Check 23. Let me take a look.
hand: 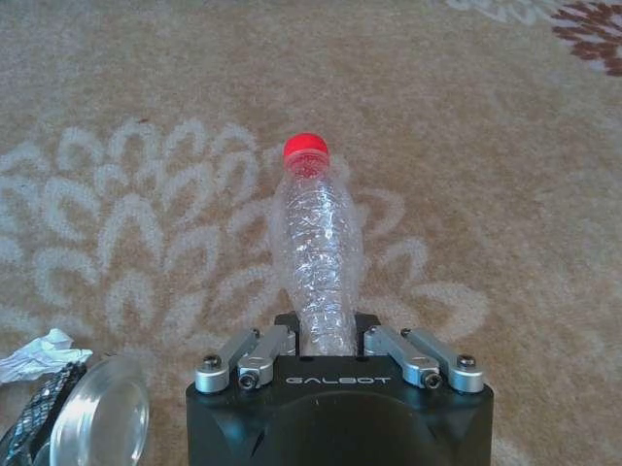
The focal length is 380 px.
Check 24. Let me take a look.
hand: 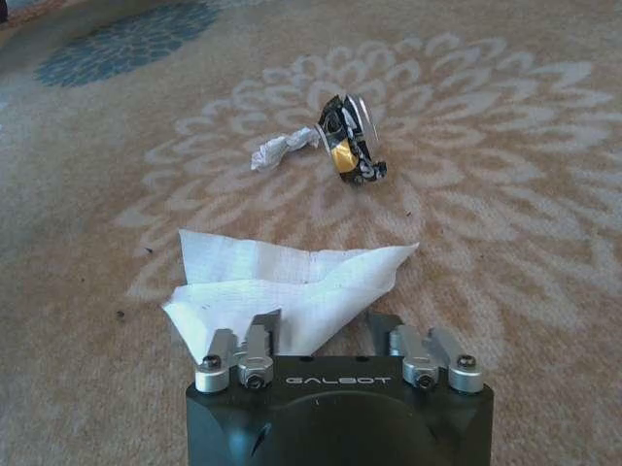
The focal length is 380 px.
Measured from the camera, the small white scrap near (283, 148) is 35.1 cm away.
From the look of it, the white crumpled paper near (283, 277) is 26.0 cm from the camera.
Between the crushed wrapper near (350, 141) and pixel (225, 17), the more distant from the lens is pixel (225, 17).
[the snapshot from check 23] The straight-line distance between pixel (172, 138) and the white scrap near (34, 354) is 19.5 cm.
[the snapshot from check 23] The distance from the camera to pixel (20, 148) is 30.8 cm.
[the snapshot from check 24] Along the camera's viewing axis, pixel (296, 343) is 20.5 cm out.
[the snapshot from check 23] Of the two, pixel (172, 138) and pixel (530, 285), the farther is pixel (172, 138).
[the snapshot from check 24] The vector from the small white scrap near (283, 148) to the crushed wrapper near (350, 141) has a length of 9.1 cm.
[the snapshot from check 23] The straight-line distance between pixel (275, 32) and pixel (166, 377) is 38.6 cm.
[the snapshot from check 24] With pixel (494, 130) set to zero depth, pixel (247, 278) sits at -5.9 cm.
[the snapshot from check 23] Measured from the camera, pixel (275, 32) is 43.6 cm away.
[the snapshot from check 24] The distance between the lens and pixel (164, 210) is 34.8 cm.
